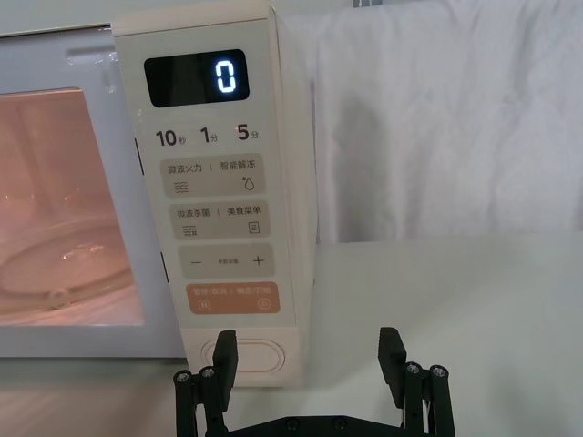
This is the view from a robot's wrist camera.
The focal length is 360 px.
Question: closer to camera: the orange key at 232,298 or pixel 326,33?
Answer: the orange key at 232,298

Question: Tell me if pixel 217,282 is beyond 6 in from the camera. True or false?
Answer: true

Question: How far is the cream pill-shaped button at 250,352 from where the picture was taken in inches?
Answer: 9.6 in

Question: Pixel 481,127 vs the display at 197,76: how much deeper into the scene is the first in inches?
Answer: 12.8 in

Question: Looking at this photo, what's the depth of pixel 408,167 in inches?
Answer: 20.9 in

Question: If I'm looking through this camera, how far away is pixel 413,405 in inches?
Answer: 5.3 in

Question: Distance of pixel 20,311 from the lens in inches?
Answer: 12.2 in

